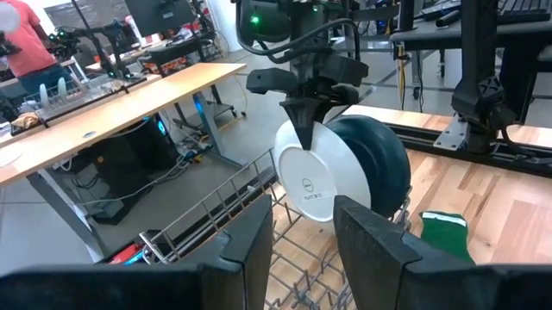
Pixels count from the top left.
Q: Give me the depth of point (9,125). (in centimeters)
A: Roughly 210.0 centimeters
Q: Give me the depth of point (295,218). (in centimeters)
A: Roughly 56.1 centimeters
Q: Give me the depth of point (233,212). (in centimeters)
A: Roughly 62.0 centimeters
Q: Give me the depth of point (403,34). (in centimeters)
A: Roughly 102.9 centimeters
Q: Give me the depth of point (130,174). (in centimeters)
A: Roughly 228.6 centimeters
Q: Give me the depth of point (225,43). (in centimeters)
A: Roughly 525.5 centimeters
